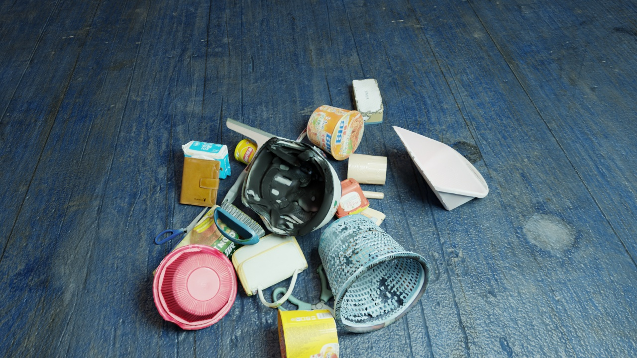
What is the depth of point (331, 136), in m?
1.281
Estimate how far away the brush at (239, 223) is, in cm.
111.0
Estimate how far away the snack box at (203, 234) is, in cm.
113.6
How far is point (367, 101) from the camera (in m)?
1.446
